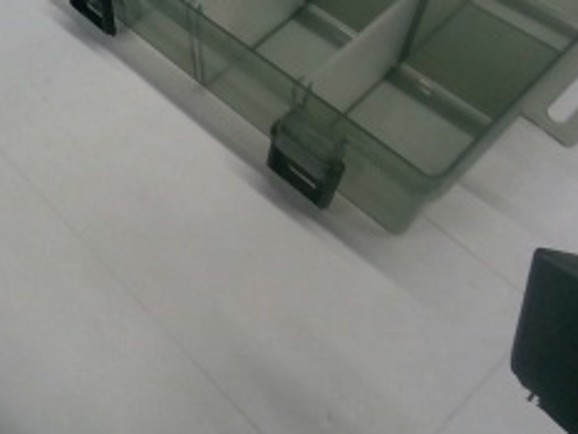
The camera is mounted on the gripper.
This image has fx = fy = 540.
(1) Camera distance of pixel (512, 189)?
Solution: 8.2 in
(2) Give me the range from the camera to pixel (224, 6).
Solution: 7.5 in
(3) Tell me how far into the scene pixel (234, 395) sits, measured from the camera.
Solution: 6.5 in
(4) Can you tell how far pixel (420, 251) is from the camera?
Solution: 7.6 in
(5) Could you estimate how far pixel (460, 276) is from the camera?
Solution: 7.5 in
(6) What distance separates pixel (460, 276) from pixel (420, 251)?
Solution: 0.6 in
(7) If I'm looking through this camera, how far away is pixel (174, 395)?
Solution: 6.4 in
(8) what is distance between pixel (234, 395) and pixel (224, 6)
Solution: 5.2 in
